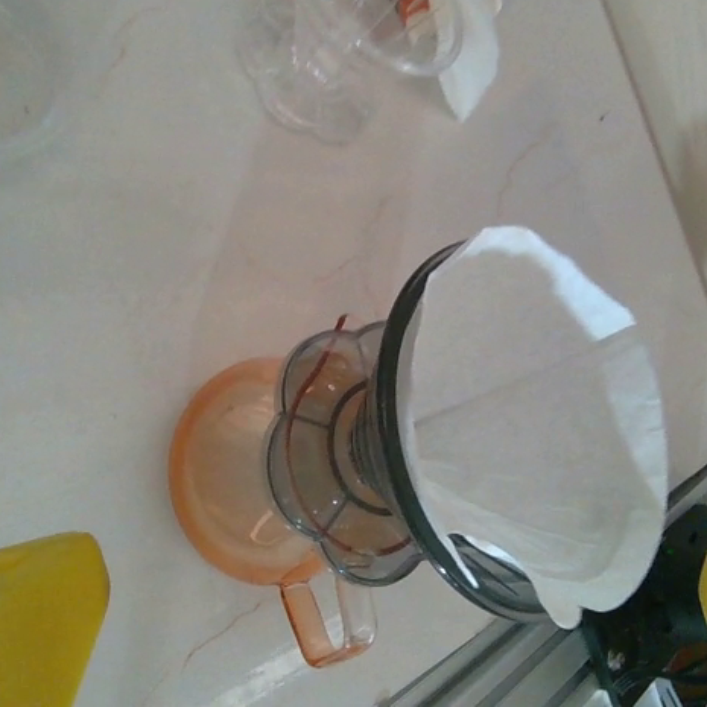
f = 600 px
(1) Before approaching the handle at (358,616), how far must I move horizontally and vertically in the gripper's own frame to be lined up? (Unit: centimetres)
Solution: The gripper should go 2.1 centimetres left and 18.2 centimetres down.
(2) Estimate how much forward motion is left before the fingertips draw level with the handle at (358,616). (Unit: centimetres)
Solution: 14.0 centimetres more.
